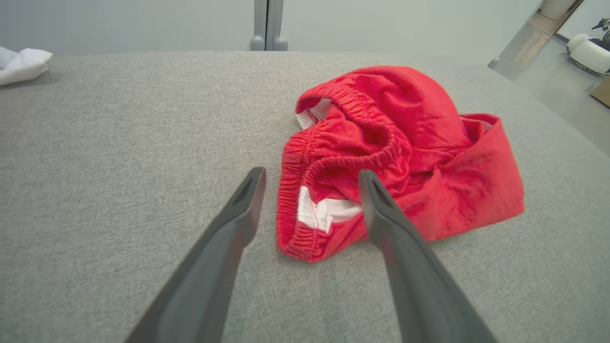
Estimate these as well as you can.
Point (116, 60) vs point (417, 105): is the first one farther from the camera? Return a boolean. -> True
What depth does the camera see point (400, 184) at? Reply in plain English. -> Seen from the camera, point (400, 184) lies at a depth of 15.4 centimetres.
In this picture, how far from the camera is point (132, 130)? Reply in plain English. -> The distance from the camera to point (132, 130) comes out to 18.8 centimetres.
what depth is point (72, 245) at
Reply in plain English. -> The depth of point (72, 245) is 12.9 centimetres.
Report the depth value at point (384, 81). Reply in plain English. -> From where the picture was taken, point (384, 81) is about 17.9 centimetres away.
